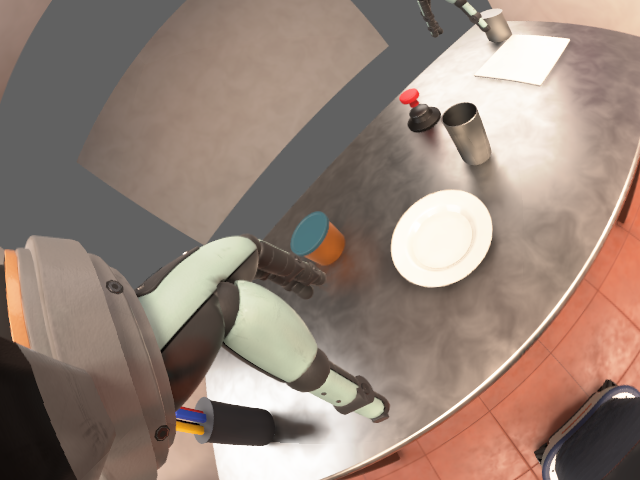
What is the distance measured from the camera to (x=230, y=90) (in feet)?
10.851

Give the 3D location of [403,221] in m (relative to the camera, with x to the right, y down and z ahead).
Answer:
(0.152, -0.034, 0.454)

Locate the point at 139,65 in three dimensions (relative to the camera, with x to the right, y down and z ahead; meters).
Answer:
(-2.671, -2.582, 2.562)

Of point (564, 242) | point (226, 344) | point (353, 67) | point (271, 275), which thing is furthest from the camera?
point (353, 67)

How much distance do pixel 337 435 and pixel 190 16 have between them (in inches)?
180.26

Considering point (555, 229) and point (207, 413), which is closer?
point (555, 229)

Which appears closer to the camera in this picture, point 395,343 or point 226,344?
point 226,344

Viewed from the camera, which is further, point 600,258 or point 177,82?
point 177,82

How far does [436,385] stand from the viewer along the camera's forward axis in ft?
0.939

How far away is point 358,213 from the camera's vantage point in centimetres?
58.1

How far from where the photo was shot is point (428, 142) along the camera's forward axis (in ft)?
1.745

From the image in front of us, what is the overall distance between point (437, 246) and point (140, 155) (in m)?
4.398

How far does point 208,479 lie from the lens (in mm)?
1286

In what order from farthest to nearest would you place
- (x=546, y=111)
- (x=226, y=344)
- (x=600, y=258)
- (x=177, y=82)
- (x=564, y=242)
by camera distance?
(x=177, y=82) → (x=600, y=258) → (x=546, y=111) → (x=564, y=242) → (x=226, y=344)

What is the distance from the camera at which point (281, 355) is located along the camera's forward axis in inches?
2.97

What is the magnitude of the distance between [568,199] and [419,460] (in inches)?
45.79

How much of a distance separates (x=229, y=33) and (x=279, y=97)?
1339 millimetres

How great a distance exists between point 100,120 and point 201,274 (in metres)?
4.684

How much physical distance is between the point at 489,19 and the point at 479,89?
30.9 centimetres

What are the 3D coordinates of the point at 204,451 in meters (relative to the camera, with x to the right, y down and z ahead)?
(-0.960, 1.758, 1.499)

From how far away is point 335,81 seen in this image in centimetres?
373.2

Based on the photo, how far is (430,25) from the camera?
0.897 ft

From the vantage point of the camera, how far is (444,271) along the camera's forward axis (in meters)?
0.352
